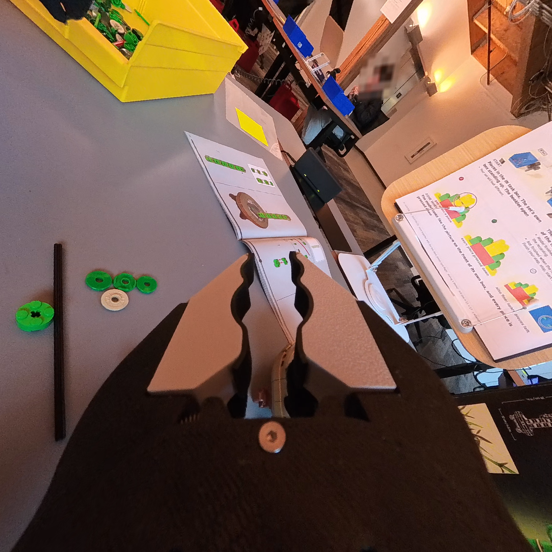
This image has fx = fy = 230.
How far from the camera would you say the white disc at (x=114, y=299) is (centimetres)? Tell me briefly.
17.8 centimetres from the camera.
How far from the camera would you say the open booklet at (x=247, y=197) is (centimetres)? Tell me briefly.
37.3 centimetres from the camera.
How far from the camera would you say the surface at (x=513, y=304) is (centimetres)? Tell me briefly.
32.7 centimetres from the camera.
How far from the camera would you say the surface at (x=168, y=12) is (centimetres)? Tell me briefly.
41.9 centimetres from the camera.
How far from the camera would you say the surface at (x=436, y=182) is (centimetres)? Tell me briefly.
39.8 centimetres from the camera.
How far from the camera would you say the surface at (x=530, y=394) is (centimetres)? Tell me briefly.
25.1 centimetres from the camera.
Which one is deeper in the image, the surface at (x=86, y=230) or the surface at (x=285, y=524)? Tell me briefly.
The farther one is the surface at (x=86, y=230).
How far from the camera would you say the surface at (x=273, y=295) is (centimetres)? Tell me briefly.
Somewhere near 29.7 centimetres.
